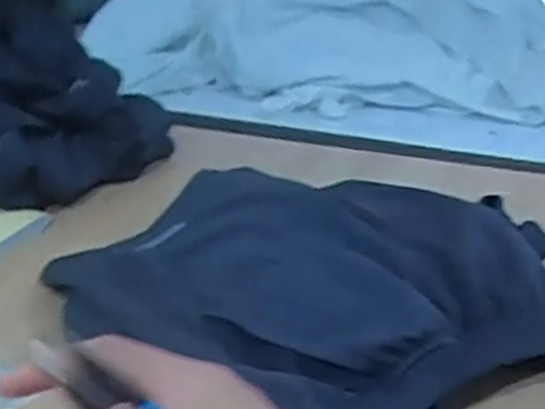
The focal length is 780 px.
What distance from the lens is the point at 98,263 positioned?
2.101ft

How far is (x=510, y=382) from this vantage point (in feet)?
1.843

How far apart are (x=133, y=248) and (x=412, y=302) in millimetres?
248

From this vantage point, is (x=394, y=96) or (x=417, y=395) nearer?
(x=417, y=395)

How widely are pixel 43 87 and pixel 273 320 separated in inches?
20.48

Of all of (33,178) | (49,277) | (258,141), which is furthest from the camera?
(258,141)

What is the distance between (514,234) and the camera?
0.713 m

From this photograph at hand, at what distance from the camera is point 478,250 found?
0.649 metres

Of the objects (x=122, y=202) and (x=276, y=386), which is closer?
(x=276, y=386)

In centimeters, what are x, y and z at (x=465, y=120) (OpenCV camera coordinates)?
(28.6, -12.4, 116.4)

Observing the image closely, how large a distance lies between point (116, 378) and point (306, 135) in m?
0.839

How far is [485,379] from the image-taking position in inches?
21.43

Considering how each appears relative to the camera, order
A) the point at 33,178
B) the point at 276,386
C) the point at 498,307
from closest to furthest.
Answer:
1. the point at 276,386
2. the point at 498,307
3. the point at 33,178

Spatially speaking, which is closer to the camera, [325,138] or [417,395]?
[417,395]

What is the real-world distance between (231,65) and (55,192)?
1.722 feet

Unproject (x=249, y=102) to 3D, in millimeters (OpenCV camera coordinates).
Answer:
(-37, -166, 1267)

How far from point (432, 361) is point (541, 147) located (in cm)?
66.3

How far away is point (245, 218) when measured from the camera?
684mm

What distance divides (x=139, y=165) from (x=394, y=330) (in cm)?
54.5

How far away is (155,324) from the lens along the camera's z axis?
563mm

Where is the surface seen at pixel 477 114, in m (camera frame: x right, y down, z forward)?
(0.302, -0.133, 1.160)

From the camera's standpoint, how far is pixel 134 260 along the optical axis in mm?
650

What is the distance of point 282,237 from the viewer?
63.9 centimetres
